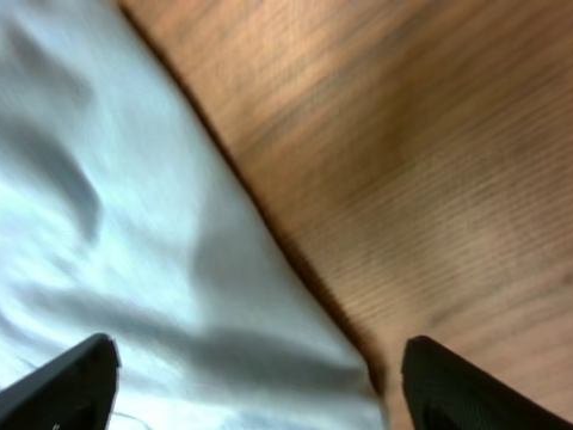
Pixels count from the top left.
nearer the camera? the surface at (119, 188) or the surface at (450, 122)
The surface at (450, 122).
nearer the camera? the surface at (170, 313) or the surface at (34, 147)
The surface at (34, 147).
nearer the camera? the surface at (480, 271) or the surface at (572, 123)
The surface at (572, 123).
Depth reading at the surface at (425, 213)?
Roughly 133 mm.
